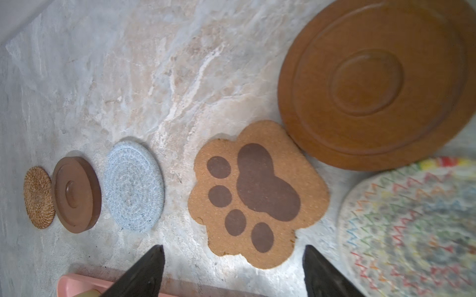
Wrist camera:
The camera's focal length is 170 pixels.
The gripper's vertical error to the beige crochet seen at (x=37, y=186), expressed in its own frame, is 3.6 inches down.
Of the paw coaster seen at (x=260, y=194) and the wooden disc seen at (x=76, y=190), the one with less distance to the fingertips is the paw coaster.
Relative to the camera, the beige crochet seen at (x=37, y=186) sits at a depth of 12.1 inches.
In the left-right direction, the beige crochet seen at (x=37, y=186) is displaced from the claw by 13.8 inches to the left.
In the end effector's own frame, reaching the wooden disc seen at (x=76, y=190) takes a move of 9.0 inches to the left, 2.5 inches down and 5.9 inches forward.
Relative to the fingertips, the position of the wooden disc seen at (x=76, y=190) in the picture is higher.
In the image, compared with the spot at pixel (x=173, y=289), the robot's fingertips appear higher.
